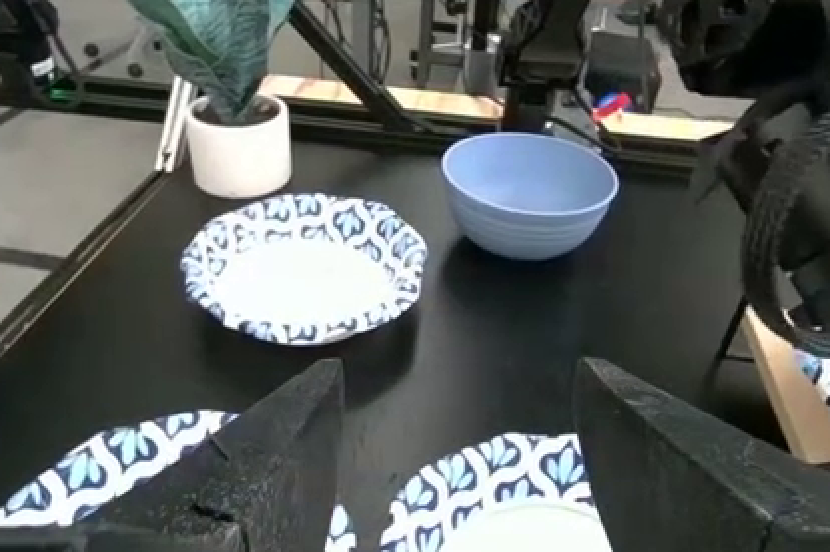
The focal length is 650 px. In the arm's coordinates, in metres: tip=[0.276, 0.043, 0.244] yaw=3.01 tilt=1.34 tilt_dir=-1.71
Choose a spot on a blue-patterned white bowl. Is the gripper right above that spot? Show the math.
Blue-patterned white bowl: at (304, 266)
Where the gripper would land: below the image
Gap right in the image ≈ -0.095 m
Gap up in the image ≈ 0.382 m
Image right, in the arm's axes = (cos(yaw), sin(yaw)) = (cos(3.01), sin(3.01)) = (-0.991, 0.131)
Image up, in the arm's axes = (-sin(yaw), cos(yaw)) = (-0.131, -0.991)
Move = gap right * image right + gap up * image up = -0.095 * (-0.991, 0.131) + 0.382 * (-0.131, -0.991) = (0.044, -0.391) m
New position = tip + move = (0.276, 0.043) + (0.044, -0.391) = (0.320, -0.348) m
Length of the move = sqrt(0.044^2 + (-0.391)^2) = 0.393 m
Lined up (within 0.02 m)? 0.393 >= 0.02, so no
